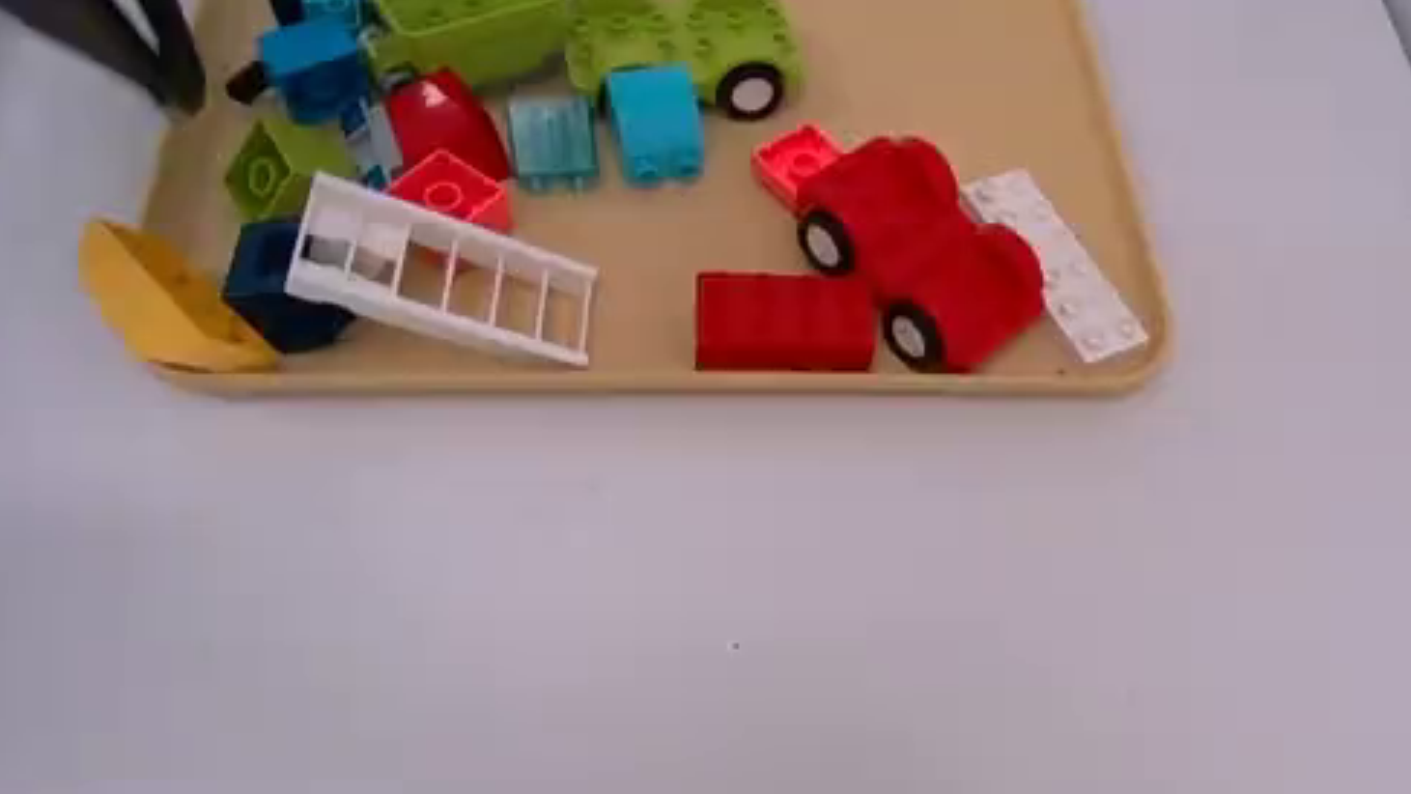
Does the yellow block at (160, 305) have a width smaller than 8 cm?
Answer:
yes
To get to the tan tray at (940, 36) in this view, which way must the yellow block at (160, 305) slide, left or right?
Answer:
right
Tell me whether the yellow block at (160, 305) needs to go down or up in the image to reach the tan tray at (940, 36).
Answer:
up
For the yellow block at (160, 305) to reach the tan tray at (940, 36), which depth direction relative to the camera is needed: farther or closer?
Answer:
farther
